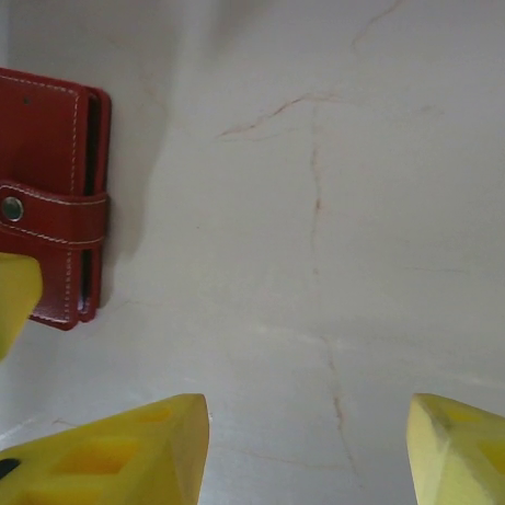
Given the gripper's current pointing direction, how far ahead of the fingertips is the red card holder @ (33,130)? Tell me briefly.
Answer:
About 10.2 centimetres, forward only.
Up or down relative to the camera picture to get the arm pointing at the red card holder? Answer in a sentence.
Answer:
It's up.
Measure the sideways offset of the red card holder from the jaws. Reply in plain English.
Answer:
10.7 centimetres left to line up with the red card holder.
